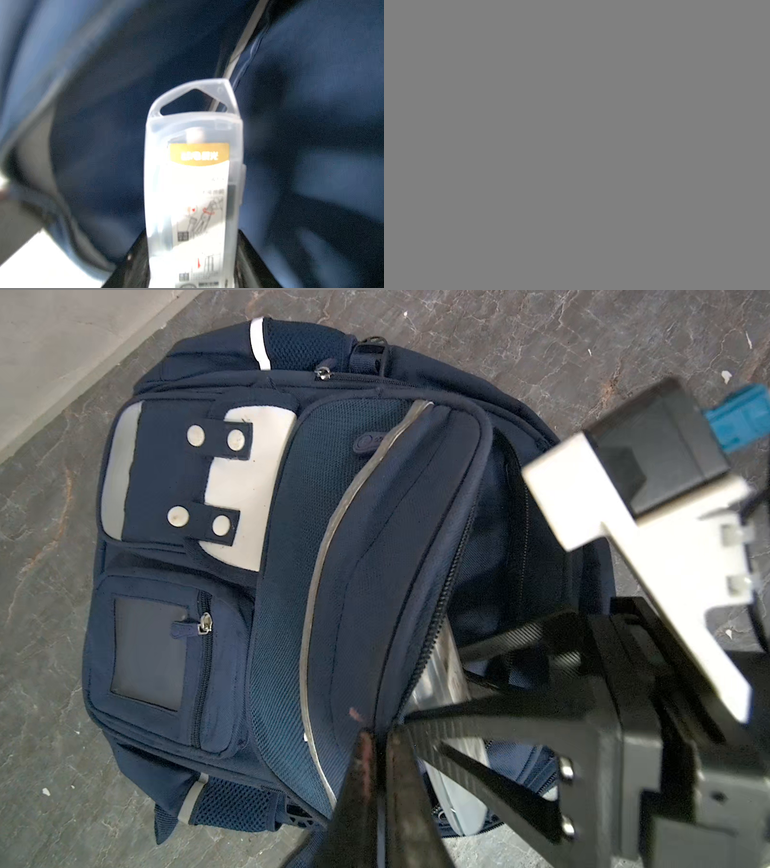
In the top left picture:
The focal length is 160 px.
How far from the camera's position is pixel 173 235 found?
0.07m

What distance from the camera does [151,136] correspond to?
6.3 centimetres

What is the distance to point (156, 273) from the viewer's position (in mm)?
64

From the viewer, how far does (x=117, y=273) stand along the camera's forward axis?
0.190 ft

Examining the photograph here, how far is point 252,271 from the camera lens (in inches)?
2.38

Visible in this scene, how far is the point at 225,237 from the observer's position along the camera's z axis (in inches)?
2.69

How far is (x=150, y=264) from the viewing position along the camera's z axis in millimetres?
67
